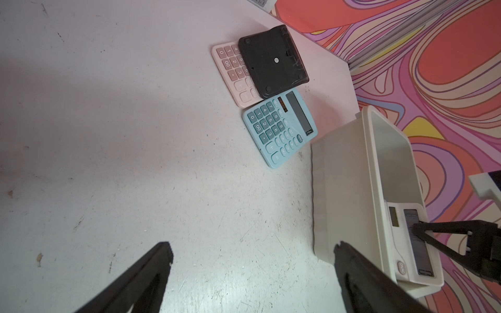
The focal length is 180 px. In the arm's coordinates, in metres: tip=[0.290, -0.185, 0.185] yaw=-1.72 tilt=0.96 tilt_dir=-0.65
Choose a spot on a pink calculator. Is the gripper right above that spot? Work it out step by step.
Pink calculator: pixel (227, 55)
Spot straight below the gripper: (176, 233)
Offset right in the image ≈ 0.048 m
Offset up in the image ≈ 0.291 m
Image right, in the arm's axes = (cos(yaw), sin(yaw)) = (cos(-1.72), sin(-1.72)) = (-0.149, -0.989)
Image up, in the arm's axes = (-sin(yaw), cos(yaw)) = (0.989, -0.149)
Move = offset right · image right + offset up · image up = 0.048 · (-0.149, -0.989) + 0.291 · (0.989, -0.149) = (0.281, -0.091) m
New position = tip + move = (0.290, -0.185) + (0.281, -0.091) = (0.571, -0.276) m
Length of the move = √(0.281² + (-0.091)²) = 0.295 m
Lined up (within 0.02 m)? 0.295 ≥ 0.02, so no
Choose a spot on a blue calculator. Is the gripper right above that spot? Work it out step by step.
Blue calculator: pixel (279, 122)
Spot straight below the gripper: (176, 233)
Offset right in the image ≈ 0.166 m
Offset up in the image ≈ 0.191 m
Image right, in the arm's axes = (cos(yaw), sin(yaw)) = (cos(-1.72), sin(-1.72)) = (-0.149, -0.989)
Image up, in the arm's axes = (-sin(yaw), cos(yaw)) = (0.989, -0.149)
Move = offset right · image right + offset up · image up = 0.166 · (-0.149, -0.989) + 0.191 · (0.989, -0.149) = (0.164, -0.193) m
New position = tip + move = (0.290, -0.185) + (0.164, -0.193) = (0.454, -0.378) m
Length of the move = √(0.164² + (-0.193)²) = 0.253 m
Lined up (within 0.02 m)? 0.253 ≥ 0.02, so no
